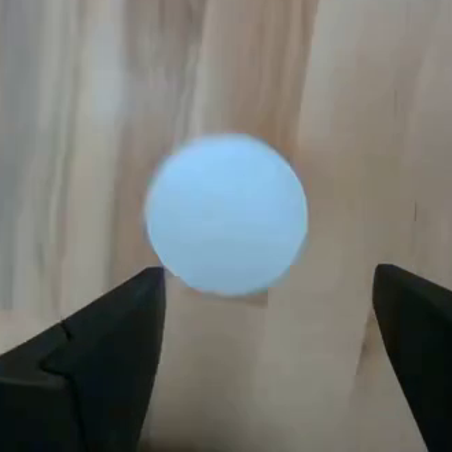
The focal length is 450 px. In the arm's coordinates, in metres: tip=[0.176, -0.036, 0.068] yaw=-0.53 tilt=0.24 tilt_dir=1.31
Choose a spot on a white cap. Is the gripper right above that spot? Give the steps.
White cap: pixel (224, 215)
Spot straight below the gripper: (268, 269)
Gap right in the picture ≈ -0.012 m
Gap up in the picture ≈ 0.015 m
Picture right, in the arm's axes = (cos(yaw), sin(yaw)) = (cos(-0.53), sin(-0.53)) = (0.863, -0.506)
Picture up, in the arm's axes = (-sin(yaw), cos(yaw)) = (0.506, 0.863)
Move = gap right × picture right + gap up × picture up = -0.012 × (0.863, -0.506) + 0.015 × (0.506, 0.863) = (-0.003, 0.019) m
New position = tip + move = (0.176, -0.036) + (-0.003, 0.019) = (0.173, -0.017) m
Distance to move = √((-0.003)² + 0.019²) = 0.019 m
Lined up (within 0.02 m)? 0.019 < 0.02, so yes
